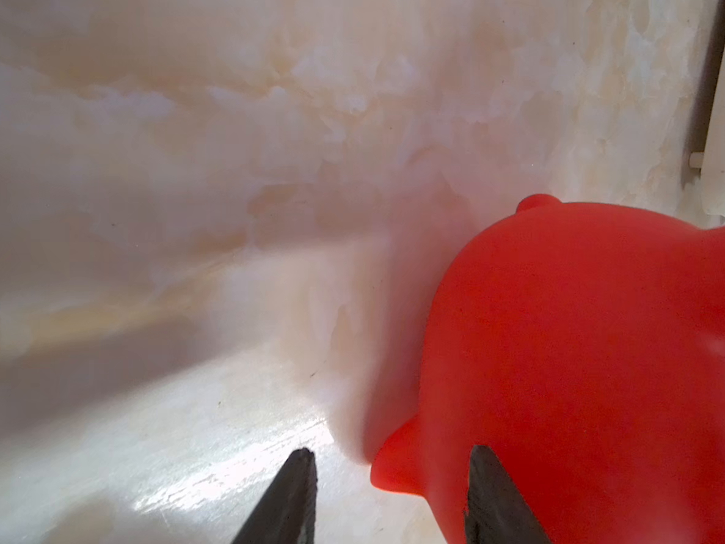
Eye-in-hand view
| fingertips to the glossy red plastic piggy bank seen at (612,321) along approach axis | 1.6 cm |
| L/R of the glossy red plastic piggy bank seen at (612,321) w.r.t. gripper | Right |
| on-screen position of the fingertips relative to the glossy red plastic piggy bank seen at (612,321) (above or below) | Below |
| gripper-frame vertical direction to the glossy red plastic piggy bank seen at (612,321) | Up |
